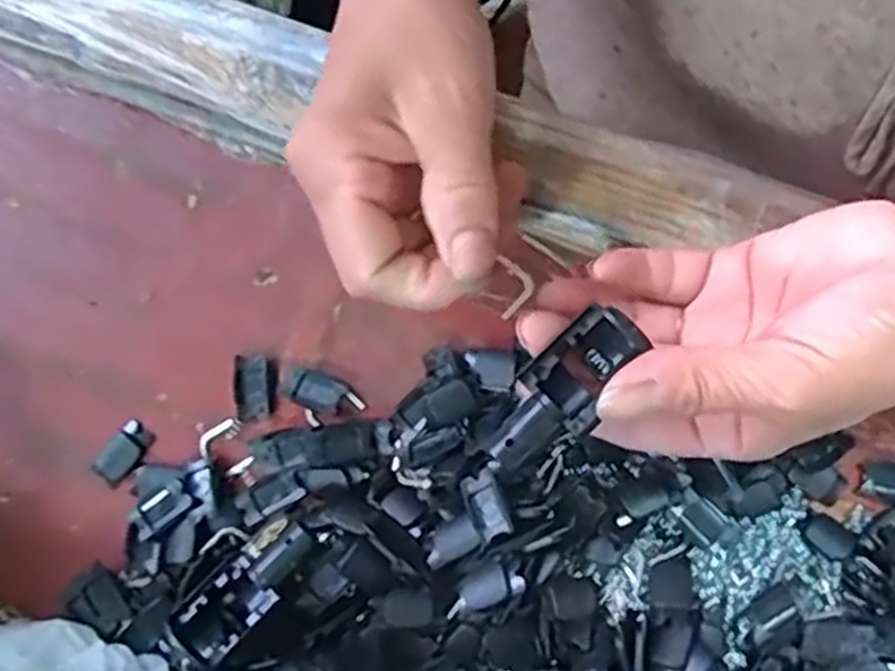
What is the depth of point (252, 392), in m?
0.303
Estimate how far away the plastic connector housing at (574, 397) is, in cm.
23.5
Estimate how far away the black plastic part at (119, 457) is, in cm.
30.7
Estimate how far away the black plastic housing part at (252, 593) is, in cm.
27.7
